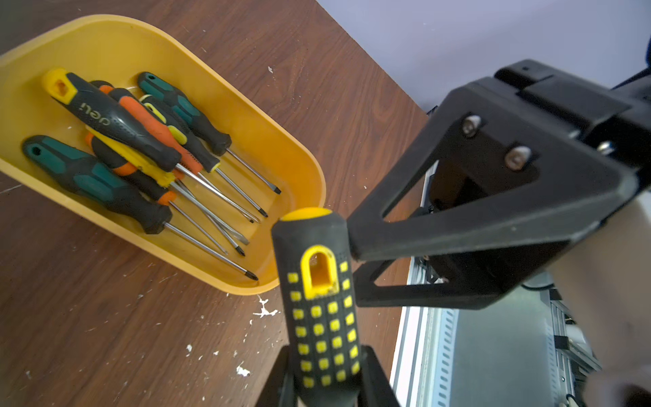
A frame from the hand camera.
How far does the yellow storage box at column 310, row 165 lie from the point of view of this shot in mm? Use a full sentence.
Answer: The camera's distance to the yellow storage box at column 310, row 165 comes out to 270 millimetres.
How far does the screwdriver at column 322, row 309 lie from the point of view of this shot in mm? Use a full sentence.
Answer: Seen from the camera, the screwdriver at column 322, row 309 lies at a depth of 66 millimetres.
what's the real distance the yellow storage box at column 310, row 165 to the screwdriver at column 322, row 309
I need it in mm. Use a full sentence.
Answer: Measured in 3D, the distance from the yellow storage box at column 310, row 165 to the screwdriver at column 322, row 309 is 221 millimetres.
Could you estimate how far point column 227, row 88 is from the camera in mm? Use a full sentence.
Answer: The range from the camera to point column 227, row 88 is 239 millimetres.
I want to know how far point column 165, row 316 is from the camera. I need it in mm. Use a full sentence.
Answer: The camera sees point column 165, row 316 at a depth of 213 millimetres.
For point column 277, row 330 and point column 129, row 214, whose distance to the camera is larger? Use a full sentence.
Answer: Depth comparison of point column 277, row 330 and point column 129, row 214: the farther is point column 277, row 330.
checking depth order, point column 59, row 158 or point column 516, row 119 nearer the camera? Use a full sentence.
Answer: Between point column 59, row 158 and point column 516, row 119, the lens is nearest to point column 516, row 119.
If I'm looking through this camera, how far away is point column 99, row 281 in mm? Use a full sentence.
Answer: From where the picture was taken, point column 99, row 281 is about 198 millimetres away.
